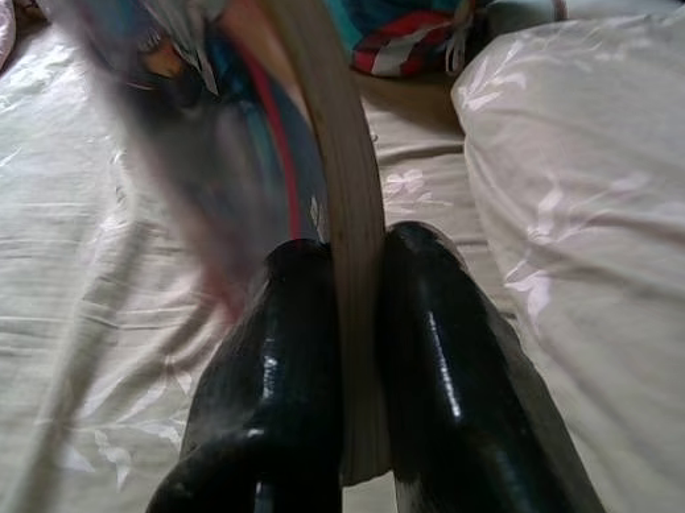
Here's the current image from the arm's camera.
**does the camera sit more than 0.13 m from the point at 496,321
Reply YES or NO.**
NO

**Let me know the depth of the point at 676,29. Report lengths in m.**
About 0.509 m from the camera.

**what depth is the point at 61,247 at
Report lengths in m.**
Roughly 0.543 m from the viewpoint.

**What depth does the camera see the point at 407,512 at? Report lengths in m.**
Roughly 0.072 m.

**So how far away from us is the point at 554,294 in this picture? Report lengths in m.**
About 0.372 m from the camera.

